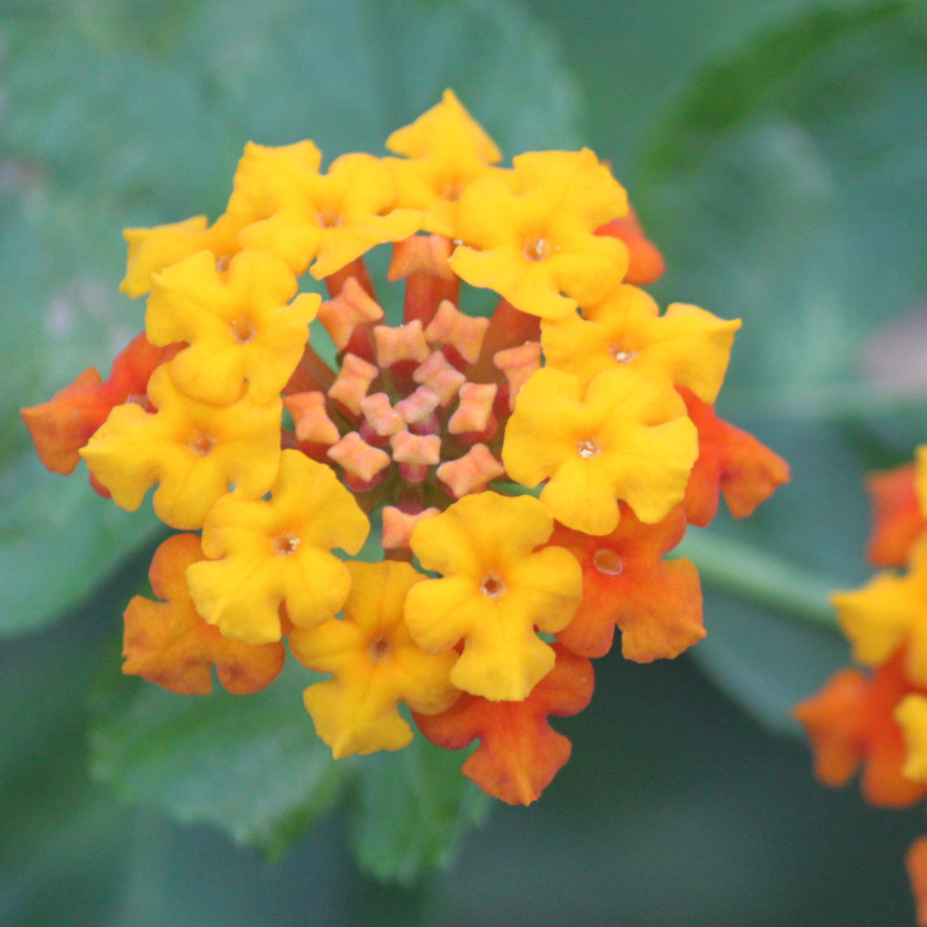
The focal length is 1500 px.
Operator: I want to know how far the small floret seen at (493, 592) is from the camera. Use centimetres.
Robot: It's 7.0 cm away.
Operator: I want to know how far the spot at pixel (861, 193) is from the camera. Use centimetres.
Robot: It's 12.5 cm away.
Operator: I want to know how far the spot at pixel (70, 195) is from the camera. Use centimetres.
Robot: It's 11.0 cm away.
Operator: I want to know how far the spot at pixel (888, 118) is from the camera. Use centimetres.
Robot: It's 12.2 cm away.
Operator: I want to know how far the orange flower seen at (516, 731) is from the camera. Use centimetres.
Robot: It's 7.2 cm away.
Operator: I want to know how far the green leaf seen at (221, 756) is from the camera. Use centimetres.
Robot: It's 9.3 cm away.
